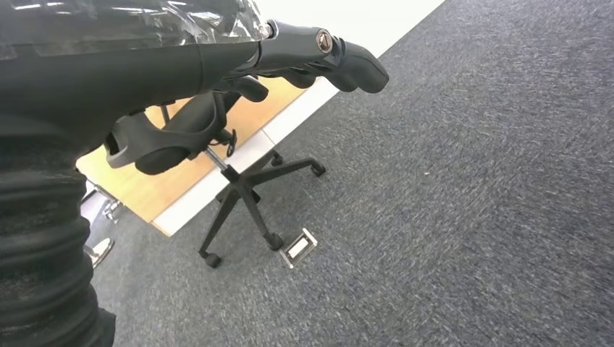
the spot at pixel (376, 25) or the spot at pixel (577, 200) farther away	spot at pixel (376, 25)
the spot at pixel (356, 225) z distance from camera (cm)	59.0
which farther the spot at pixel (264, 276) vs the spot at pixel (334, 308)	spot at pixel (264, 276)
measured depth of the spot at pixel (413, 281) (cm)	46.6
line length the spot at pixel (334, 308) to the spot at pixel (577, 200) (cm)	38.0
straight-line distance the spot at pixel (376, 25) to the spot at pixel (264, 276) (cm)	84.5
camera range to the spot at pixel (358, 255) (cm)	54.3
